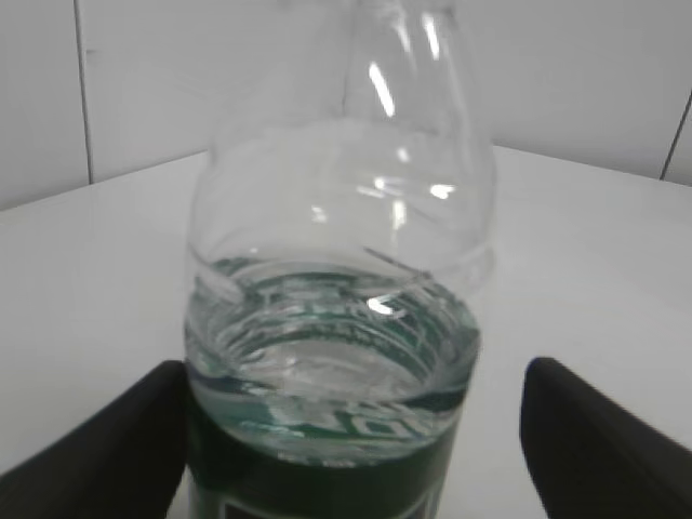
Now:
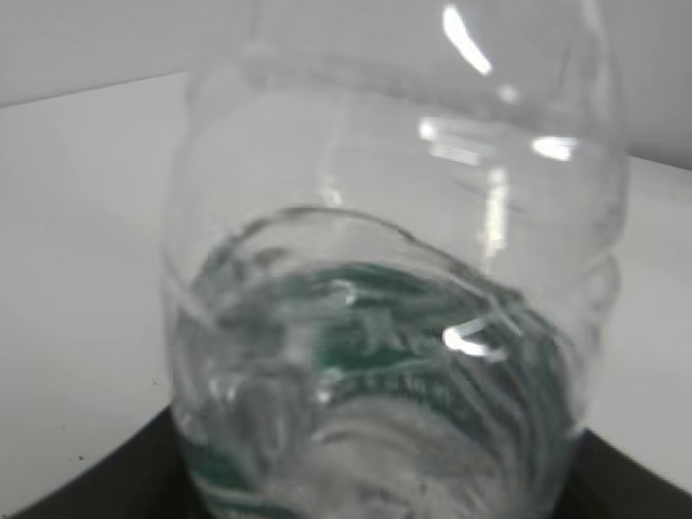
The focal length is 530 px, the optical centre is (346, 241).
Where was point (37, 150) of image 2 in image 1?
[170, 212]
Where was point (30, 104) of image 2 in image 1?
[159, 165]
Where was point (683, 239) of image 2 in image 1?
out of view
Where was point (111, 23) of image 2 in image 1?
[229, 87]
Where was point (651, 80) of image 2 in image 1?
out of view
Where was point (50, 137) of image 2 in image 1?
[179, 198]
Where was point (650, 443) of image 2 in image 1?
out of view
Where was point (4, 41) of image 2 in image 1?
[139, 108]
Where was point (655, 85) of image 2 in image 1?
out of view
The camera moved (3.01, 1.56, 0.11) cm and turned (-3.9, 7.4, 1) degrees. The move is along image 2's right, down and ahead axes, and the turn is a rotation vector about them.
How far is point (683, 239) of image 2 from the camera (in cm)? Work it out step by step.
Same point in image 1: out of view, so can't triangulate
Estimated depth ≈ 37.3 cm
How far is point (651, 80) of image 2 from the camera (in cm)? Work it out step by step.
Same point in image 1: out of view, so can't triangulate
Estimated depth ≈ 50.0 cm
